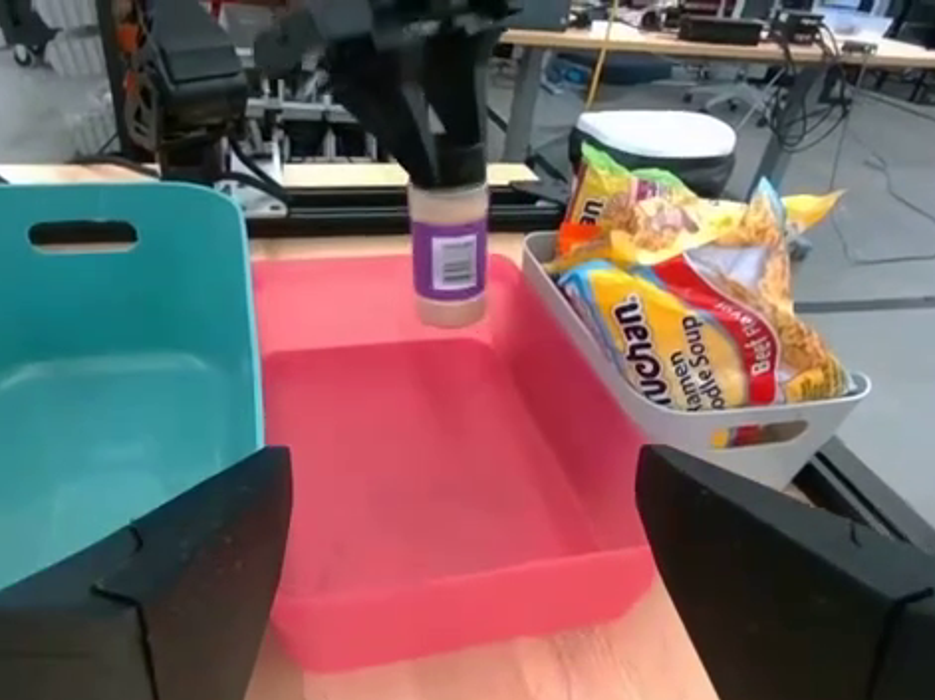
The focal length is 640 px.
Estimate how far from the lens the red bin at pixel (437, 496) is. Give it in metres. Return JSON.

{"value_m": 0.360}

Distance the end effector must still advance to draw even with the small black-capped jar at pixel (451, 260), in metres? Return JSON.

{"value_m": 0.271}

